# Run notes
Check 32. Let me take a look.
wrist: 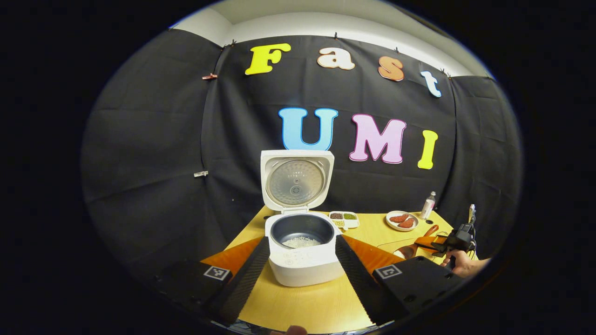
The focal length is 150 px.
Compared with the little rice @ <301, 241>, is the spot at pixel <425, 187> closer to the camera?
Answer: no
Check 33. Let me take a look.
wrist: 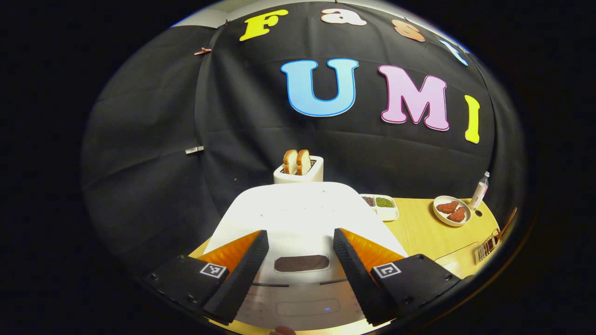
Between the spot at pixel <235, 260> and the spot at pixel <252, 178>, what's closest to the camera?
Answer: the spot at pixel <235, 260>
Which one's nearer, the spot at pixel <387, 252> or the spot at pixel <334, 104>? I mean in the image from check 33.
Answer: the spot at pixel <387, 252>
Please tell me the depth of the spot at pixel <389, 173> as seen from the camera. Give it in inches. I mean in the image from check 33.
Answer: 21.9 in
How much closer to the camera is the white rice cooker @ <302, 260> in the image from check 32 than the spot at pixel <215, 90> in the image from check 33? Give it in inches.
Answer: 12.4 in
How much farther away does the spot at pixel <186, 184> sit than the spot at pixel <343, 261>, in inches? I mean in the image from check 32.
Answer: 22.6 in
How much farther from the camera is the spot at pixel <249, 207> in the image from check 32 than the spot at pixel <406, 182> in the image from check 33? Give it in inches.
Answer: 16.3 in
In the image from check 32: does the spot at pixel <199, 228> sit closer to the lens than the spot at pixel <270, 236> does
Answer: no
